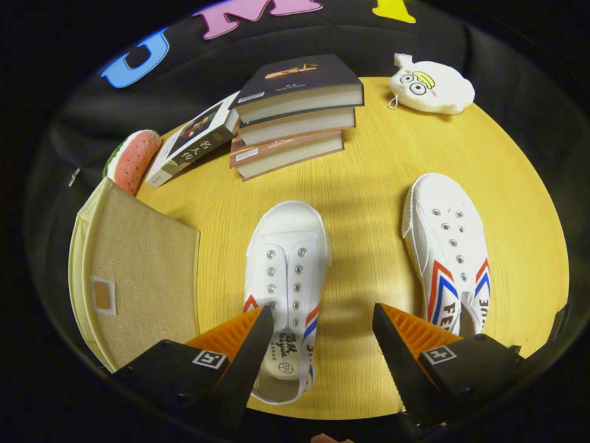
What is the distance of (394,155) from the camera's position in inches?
10.22

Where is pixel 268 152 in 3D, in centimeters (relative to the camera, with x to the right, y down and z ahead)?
(-4.0, -11.3, 27.3)

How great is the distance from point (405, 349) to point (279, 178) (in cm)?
28.3

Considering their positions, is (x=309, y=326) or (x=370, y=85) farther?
(x=370, y=85)

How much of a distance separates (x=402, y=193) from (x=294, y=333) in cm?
22.3

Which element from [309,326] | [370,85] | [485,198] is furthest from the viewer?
[370,85]

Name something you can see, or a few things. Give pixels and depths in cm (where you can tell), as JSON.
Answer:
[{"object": "leaning book", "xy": [192, 147], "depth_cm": 31.7}, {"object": "storage box", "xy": [136, 277]}, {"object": "white plush toy", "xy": [431, 87]}, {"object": "watermelon toy", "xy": [134, 161]}, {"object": "yellow desk", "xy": [372, 184], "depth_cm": 24.8}]

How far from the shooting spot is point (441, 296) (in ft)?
0.41

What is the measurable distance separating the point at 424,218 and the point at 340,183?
0.13 metres

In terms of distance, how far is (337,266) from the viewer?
0.712 ft

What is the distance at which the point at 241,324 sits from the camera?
0.371ft

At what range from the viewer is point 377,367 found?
0.15m

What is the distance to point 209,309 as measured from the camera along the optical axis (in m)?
0.24

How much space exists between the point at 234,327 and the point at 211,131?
330 millimetres

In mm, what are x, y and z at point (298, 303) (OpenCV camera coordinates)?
(2, 84, 167)

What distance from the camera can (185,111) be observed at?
1.904 feet

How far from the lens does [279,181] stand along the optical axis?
0.30m

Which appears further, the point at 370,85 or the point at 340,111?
the point at 370,85
